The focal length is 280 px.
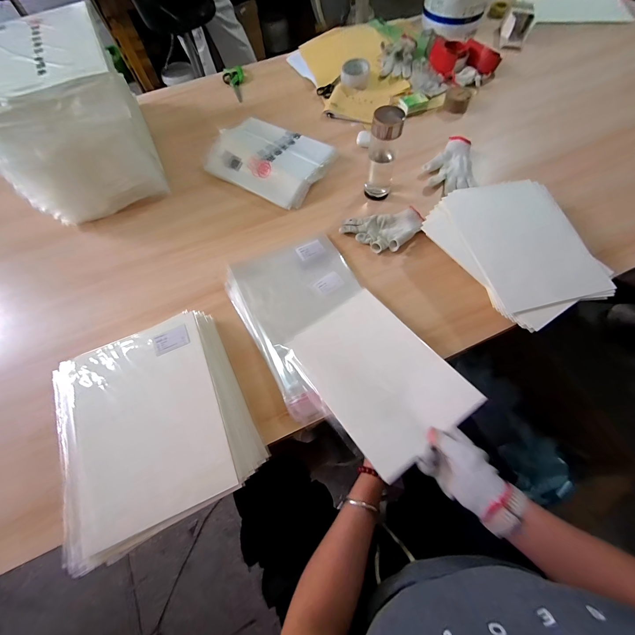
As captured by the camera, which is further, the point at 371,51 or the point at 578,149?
the point at 578,149

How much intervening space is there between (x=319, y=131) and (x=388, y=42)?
1.326 ft

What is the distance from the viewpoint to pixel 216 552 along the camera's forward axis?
1141 millimetres

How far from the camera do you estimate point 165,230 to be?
72.6cm

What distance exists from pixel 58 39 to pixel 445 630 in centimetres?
116.8

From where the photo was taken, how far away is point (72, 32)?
62.9 cm

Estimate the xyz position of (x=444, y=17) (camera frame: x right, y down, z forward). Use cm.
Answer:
(43.3, -102.2, 95.6)

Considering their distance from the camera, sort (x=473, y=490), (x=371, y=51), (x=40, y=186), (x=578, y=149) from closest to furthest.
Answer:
1. (x=473, y=490)
2. (x=40, y=186)
3. (x=371, y=51)
4. (x=578, y=149)

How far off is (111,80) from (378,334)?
744mm

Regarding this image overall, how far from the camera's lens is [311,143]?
29.90 inches

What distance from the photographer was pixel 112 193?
27.83 inches

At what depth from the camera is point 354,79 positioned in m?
0.879

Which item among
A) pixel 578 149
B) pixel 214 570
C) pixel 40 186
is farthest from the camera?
pixel 578 149

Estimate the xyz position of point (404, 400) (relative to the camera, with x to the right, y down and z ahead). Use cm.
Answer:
(14.9, 14.3, 48.2)

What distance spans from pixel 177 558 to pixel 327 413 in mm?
1134

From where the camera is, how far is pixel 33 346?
588 mm

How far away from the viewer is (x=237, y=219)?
0.738 metres

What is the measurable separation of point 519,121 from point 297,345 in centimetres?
163.4

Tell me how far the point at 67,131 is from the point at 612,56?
5.784 ft

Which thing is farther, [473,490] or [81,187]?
[81,187]

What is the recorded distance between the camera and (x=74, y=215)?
0.693 metres

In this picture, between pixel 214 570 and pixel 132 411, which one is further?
pixel 214 570

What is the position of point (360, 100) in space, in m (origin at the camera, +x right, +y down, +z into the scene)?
(0.131, -0.664, 0.860)
